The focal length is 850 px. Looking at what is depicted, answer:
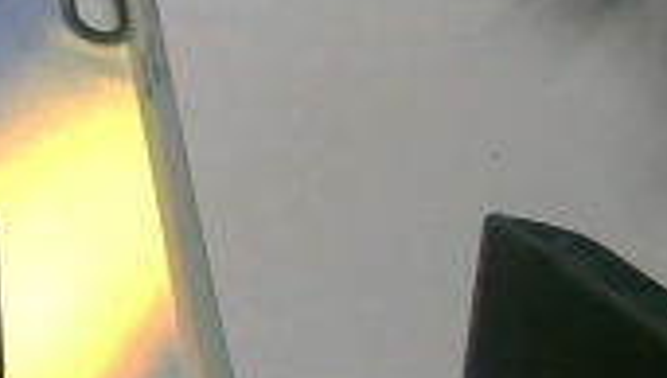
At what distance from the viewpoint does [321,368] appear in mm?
195

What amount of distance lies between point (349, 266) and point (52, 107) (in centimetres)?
8.4

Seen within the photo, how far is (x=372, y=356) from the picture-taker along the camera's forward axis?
206mm

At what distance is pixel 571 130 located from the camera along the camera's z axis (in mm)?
314

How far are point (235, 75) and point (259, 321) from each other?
77 millimetres

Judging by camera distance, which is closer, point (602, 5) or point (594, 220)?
point (594, 220)

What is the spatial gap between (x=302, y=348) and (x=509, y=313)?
0.321ft

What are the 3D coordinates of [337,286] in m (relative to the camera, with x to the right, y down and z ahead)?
(0.000, 0.024, 0.213)

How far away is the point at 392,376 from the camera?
0.675 ft

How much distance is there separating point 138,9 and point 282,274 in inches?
3.37

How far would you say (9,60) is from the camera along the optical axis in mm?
197

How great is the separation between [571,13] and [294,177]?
7.22 inches

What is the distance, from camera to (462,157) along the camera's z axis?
10.71 inches

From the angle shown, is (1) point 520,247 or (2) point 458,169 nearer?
(1) point 520,247

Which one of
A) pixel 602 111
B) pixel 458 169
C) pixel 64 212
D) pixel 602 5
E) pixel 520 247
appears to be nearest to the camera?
pixel 520 247

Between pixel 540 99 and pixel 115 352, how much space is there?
0.647 feet

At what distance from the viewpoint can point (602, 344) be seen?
0.088 metres

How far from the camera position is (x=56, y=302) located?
167 millimetres

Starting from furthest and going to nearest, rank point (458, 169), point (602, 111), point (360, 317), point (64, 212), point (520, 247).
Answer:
point (602, 111)
point (458, 169)
point (360, 317)
point (64, 212)
point (520, 247)

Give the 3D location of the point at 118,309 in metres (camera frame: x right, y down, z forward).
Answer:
(-0.045, 0.026, 0.174)

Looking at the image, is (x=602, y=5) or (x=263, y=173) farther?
(x=602, y=5)

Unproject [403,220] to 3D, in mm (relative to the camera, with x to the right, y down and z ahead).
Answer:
(18, 9, 241)

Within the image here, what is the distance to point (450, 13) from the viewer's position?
1.043 ft
